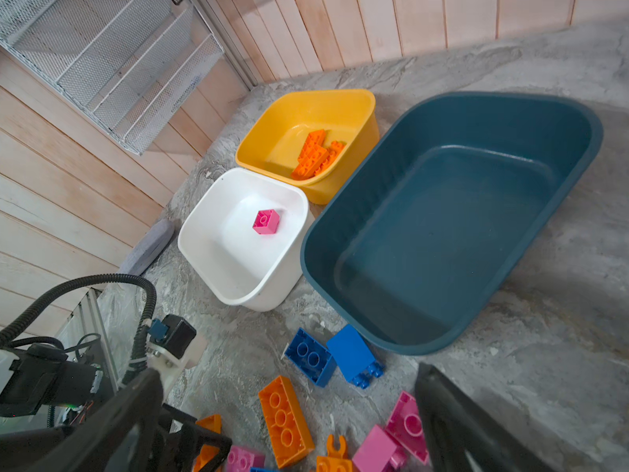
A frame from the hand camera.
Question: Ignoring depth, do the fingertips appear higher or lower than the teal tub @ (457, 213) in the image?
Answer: In the image, the fingertips appear lower than the teal tub @ (457, 213).

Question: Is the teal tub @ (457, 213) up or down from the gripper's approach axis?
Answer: Shift down.

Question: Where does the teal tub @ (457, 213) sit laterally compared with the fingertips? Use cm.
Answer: Estimate: 18.5 cm right.

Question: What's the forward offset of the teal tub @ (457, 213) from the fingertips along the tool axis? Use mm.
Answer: Looks like 191 mm.

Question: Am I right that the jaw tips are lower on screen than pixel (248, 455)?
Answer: No.

